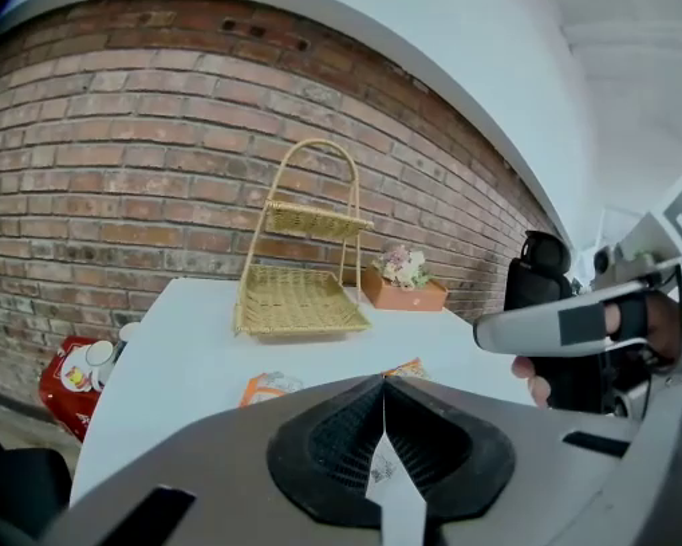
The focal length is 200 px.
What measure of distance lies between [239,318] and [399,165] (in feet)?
1.923

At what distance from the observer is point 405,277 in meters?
0.510

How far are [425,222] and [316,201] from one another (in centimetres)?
39.5

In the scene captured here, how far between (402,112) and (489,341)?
26.54 inches

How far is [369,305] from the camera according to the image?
1.812 ft

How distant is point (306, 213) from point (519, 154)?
90.8 cm

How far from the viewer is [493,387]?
289mm

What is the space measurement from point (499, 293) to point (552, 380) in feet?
4.539

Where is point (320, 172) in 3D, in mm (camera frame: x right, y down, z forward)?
(-58, -261, 504)

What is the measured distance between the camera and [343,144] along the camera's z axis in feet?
1.620

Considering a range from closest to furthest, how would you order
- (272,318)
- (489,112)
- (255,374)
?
(255,374) → (272,318) → (489,112)

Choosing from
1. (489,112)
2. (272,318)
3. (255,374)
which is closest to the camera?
(255,374)

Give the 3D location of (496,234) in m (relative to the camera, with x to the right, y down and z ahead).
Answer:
(0.815, -0.218, 0.872)

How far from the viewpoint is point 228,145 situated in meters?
0.408

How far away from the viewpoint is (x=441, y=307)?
591 millimetres

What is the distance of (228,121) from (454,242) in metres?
0.867

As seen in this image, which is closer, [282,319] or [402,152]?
[282,319]

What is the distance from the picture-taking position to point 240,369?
264 mm

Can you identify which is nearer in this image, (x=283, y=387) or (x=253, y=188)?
(x=283, y=387)

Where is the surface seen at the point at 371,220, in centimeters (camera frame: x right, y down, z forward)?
(9.1, -16.1, 60.3)

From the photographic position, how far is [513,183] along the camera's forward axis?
2.598 ft

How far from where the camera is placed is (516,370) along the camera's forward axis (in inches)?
3.86

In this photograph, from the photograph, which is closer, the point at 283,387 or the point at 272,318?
the point at 283,387
